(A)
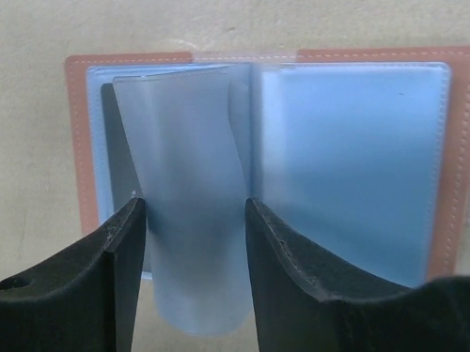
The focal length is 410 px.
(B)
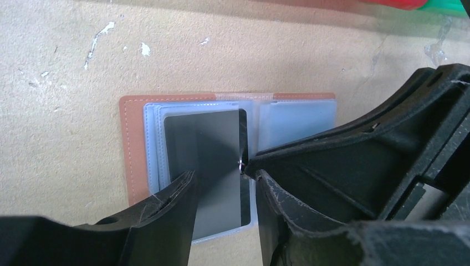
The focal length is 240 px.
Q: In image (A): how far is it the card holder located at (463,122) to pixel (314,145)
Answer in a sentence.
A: distance from the card holder located at (463,122) to pixel (314,145) is roughly 0.050 m
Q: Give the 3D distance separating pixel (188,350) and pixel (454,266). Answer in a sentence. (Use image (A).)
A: The vector from pixel (188,350) to pixel (454,266) has a length of 0.127 m.
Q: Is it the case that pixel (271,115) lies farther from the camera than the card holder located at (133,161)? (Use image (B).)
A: Yes.
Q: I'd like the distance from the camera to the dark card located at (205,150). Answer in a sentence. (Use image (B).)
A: In camera coordinates, the dark card located at (205,150) has a depth of 0.159 m.
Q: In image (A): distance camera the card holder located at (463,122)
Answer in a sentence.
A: Judging by eye, the card holder located at (463,122) is 0.147 m from the camera.
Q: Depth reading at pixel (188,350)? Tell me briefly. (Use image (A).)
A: The range from the camera to pixel (188,350) is 0.206 m.
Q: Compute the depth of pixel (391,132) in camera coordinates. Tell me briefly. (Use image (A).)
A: Measured from the camera, pixel (391,132) is 0.146 m away.
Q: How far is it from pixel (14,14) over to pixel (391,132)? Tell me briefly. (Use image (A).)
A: The distance of pixel (14,14) from pixel (391,132) is about 0.170 m.
